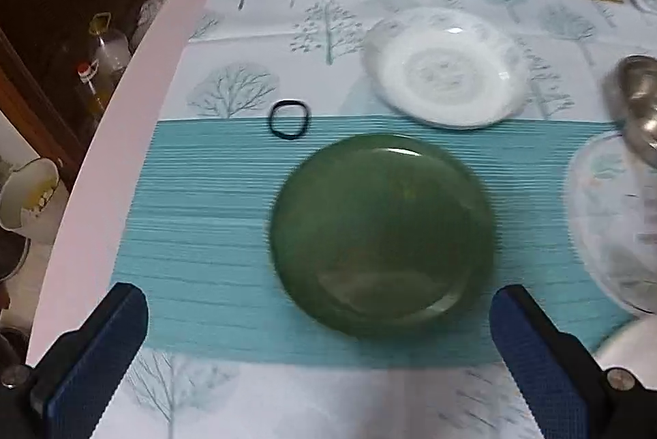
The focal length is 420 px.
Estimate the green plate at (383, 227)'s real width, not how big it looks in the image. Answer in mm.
176 millimetres
